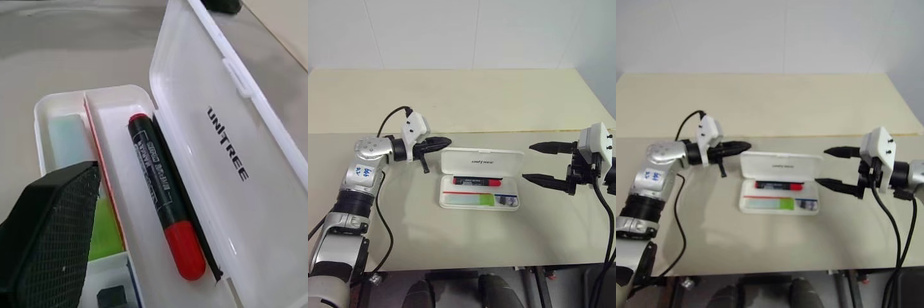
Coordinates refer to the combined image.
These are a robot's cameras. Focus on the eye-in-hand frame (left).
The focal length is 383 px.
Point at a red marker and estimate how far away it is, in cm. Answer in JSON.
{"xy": [165, 207], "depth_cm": 22.5}
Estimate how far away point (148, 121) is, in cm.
26.3
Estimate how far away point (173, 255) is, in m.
0.214
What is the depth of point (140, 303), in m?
0.193
